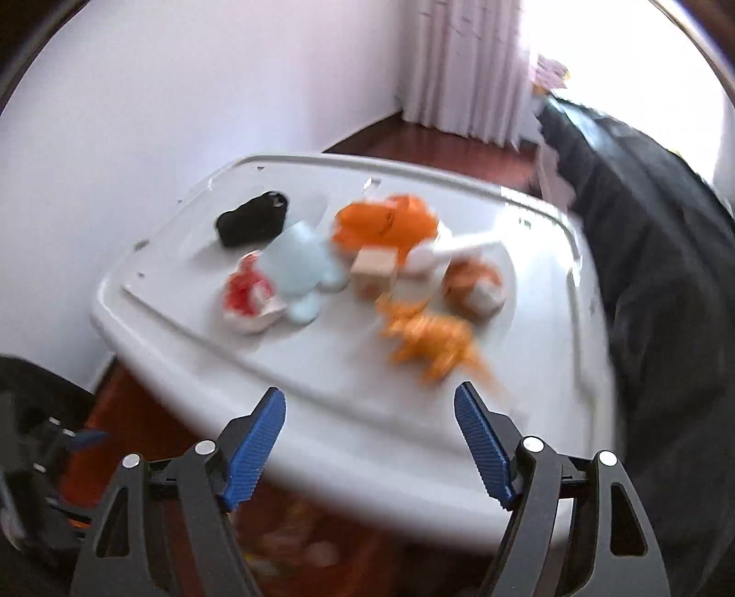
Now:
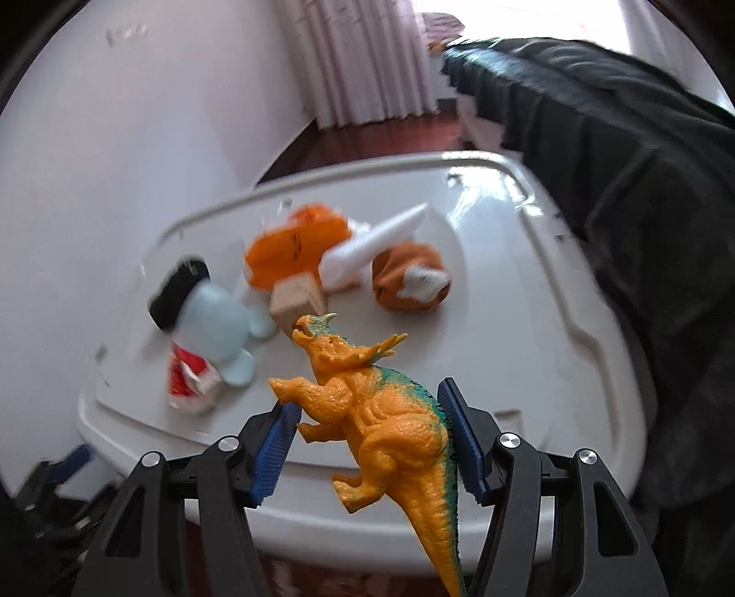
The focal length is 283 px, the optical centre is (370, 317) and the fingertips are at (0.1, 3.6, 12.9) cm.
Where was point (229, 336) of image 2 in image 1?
[309, 276]
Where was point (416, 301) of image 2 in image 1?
[474, 309]
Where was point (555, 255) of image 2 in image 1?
[584, 317]
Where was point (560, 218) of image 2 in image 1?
[597, 291]
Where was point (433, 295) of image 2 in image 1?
[488, 311]
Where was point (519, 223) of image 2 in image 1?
[565, 281]
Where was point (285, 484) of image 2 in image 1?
[319, 420]
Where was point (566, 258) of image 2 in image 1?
[591, 324]
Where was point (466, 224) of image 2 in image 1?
[525, 265]
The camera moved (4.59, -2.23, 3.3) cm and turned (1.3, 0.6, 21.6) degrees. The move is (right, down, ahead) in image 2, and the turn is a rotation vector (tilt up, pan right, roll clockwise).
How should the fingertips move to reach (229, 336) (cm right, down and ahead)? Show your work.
In image 1: (309, 276)
Lens distortion: too large to triangulate
Estimated depth ~ 20.4 cm
Right of the camera ~ -11.2 cm
Down from the camera ~ 1.5 cm
Offset = (right, down, depth) - fingertips = (-11.2, 1.5, 20.4) - (0.1, 3.6, 12.9) = (-11.3, -2.1, 7.5) cm
Between the fingers? no
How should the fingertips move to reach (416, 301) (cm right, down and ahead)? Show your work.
In image 1: (474, 309)
Lens distortion: too large to triangulate
Estimated depth ~ 19.5 cm
Right of the camera = (x - centre x) * depth / focal length = (416 - 370) * 19.5 / 283 = 3.2 cm
Down from the camera = (y - centre y) * depth / focal length = (301 - 317) * 19.5 / 283 = -1.1 cm
Offset = (right, down, depth) - fingertips = (3.2, -1.1, 19.5) - (0.1, 3.6, 12.9) = (3.1, -4.7, 6.6) cm
Between the fingers? no
